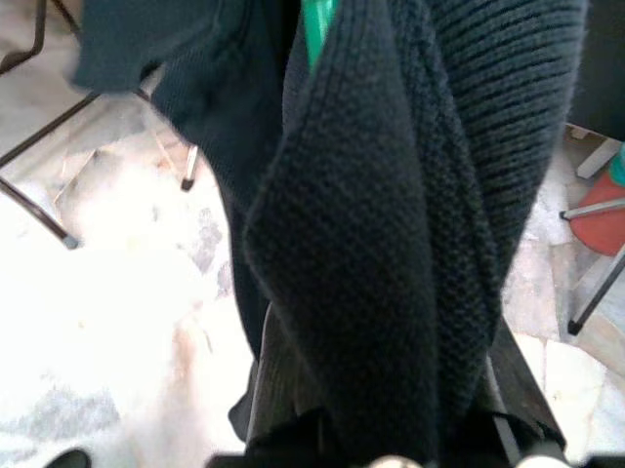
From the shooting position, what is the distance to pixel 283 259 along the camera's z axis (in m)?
0.064

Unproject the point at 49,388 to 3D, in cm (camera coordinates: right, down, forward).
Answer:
(-49.0, 29.2, 70.9)

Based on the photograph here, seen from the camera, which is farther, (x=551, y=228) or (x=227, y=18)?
(x=551, y=228)

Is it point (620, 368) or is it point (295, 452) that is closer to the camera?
point (295, 452)

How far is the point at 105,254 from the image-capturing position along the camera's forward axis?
0.881 m

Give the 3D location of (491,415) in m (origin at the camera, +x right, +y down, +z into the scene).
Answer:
(0.031, 0.033, 0.068)

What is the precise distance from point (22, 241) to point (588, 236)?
141.0 centimetres

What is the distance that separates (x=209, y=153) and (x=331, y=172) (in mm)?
66

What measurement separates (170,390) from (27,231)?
0.523 metres

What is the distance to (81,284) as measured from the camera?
0.836 m

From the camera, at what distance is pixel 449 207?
6.3 centimetres

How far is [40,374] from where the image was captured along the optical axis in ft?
2.364

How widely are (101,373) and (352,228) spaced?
0.833 m

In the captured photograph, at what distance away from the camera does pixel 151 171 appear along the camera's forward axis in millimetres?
1021

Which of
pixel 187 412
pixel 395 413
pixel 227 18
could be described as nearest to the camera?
pixel 395 413

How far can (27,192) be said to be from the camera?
914mm

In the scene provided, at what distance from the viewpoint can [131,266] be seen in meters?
0.867

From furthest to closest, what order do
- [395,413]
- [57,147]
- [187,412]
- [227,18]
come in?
[57,147] > [187,412] > [227,18] > [395,413]

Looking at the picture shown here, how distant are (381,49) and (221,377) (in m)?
0.785

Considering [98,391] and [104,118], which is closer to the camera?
[98,391]

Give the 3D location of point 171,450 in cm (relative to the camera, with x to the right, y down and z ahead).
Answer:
(-25.3, 38.7, 67.7)

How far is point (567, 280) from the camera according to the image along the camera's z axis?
3.190 ft

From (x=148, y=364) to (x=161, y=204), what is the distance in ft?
1.294
